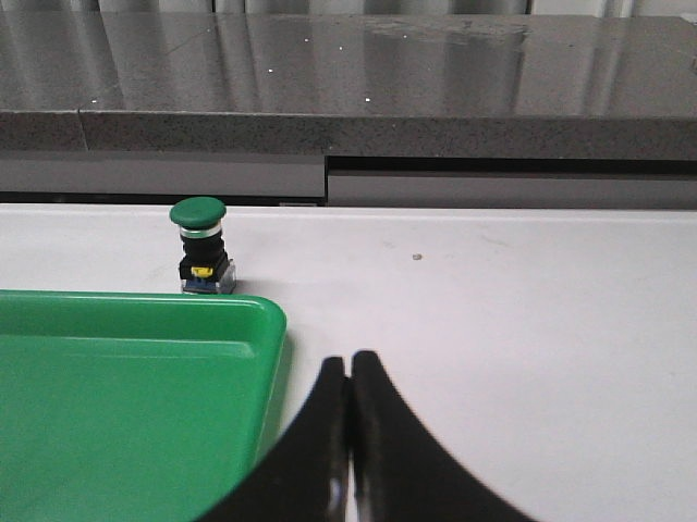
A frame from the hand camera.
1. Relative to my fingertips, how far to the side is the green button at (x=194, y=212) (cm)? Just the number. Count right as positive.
-10.9
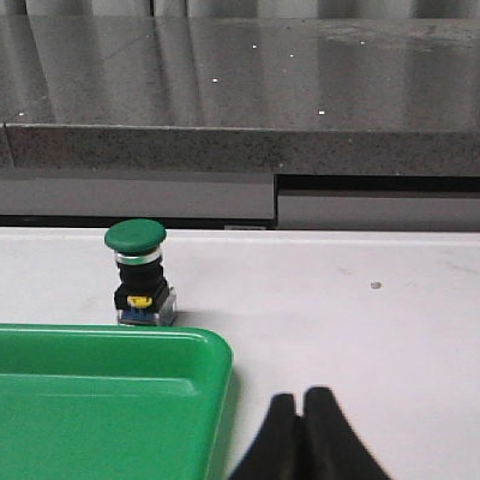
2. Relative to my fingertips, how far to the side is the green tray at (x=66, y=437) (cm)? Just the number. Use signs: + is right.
-13.1
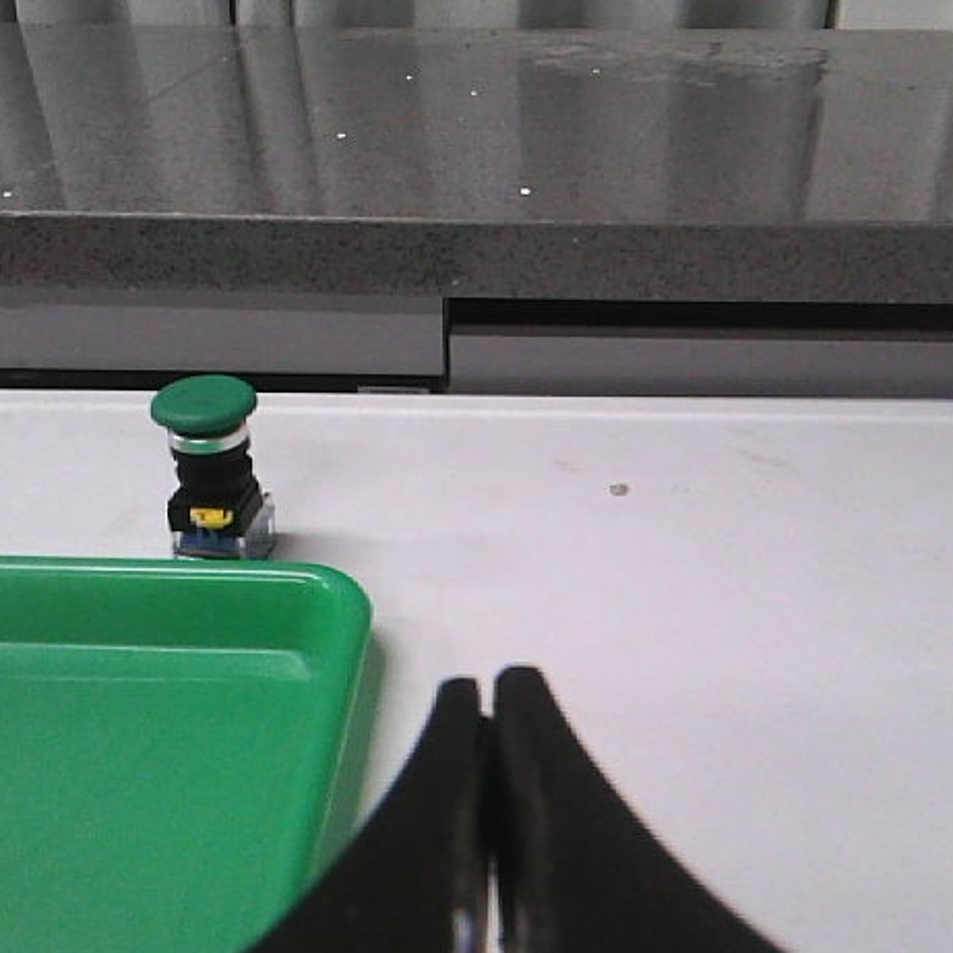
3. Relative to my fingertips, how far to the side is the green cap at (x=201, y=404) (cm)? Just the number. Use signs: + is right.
-10.8
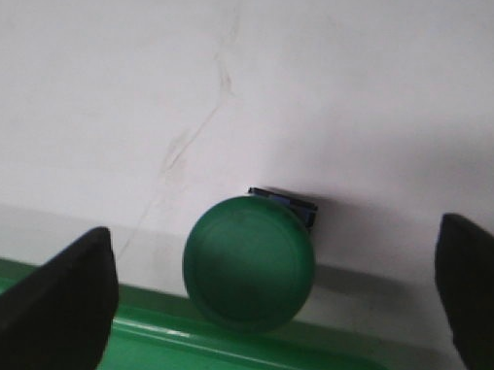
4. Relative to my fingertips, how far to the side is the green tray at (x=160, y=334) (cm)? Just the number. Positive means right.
-4.6
